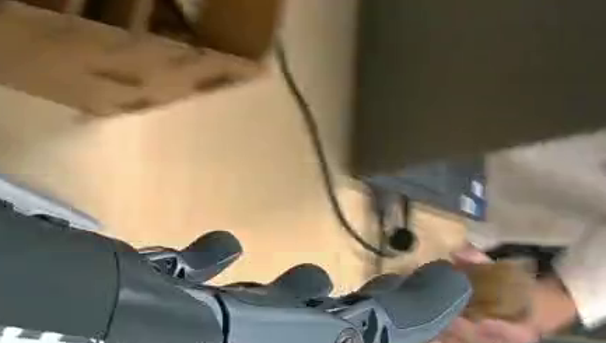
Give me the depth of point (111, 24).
About 251 millimetres.

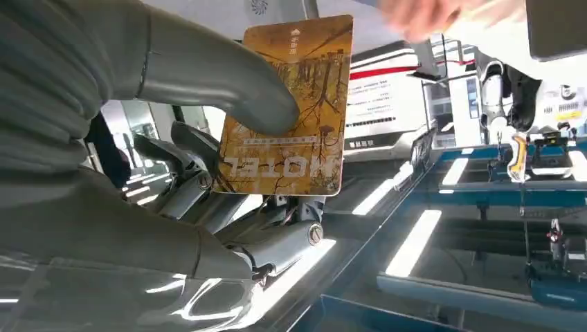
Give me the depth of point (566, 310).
About 1763 millimetres.

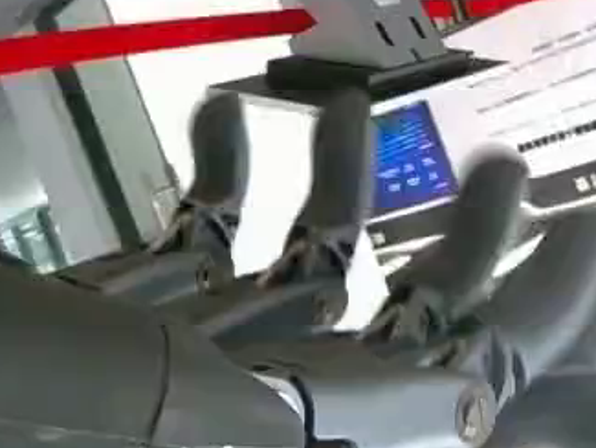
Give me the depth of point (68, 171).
About 3861 millimetres.

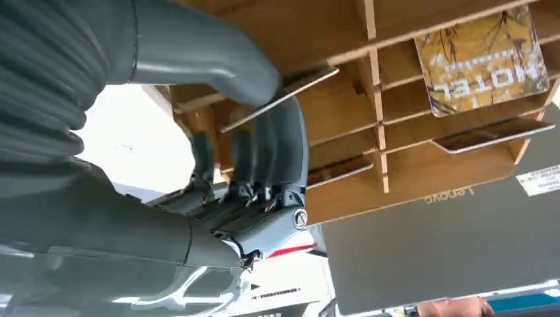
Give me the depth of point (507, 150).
About 218 millimetres.

